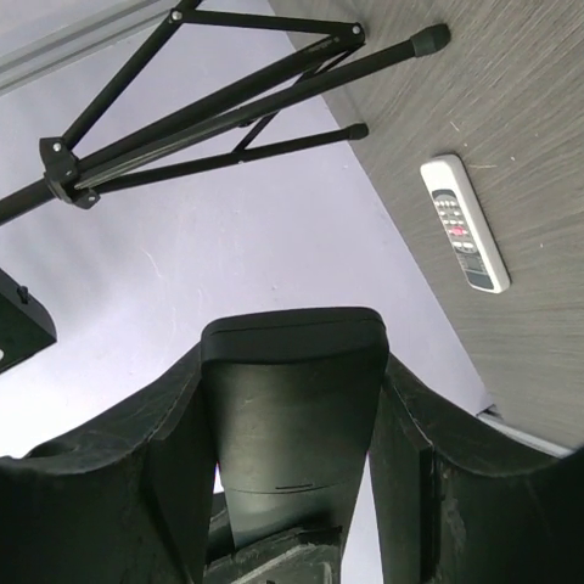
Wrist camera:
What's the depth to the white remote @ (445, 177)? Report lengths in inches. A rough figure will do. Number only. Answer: 18
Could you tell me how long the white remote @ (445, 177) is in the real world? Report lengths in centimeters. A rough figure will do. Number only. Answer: 13
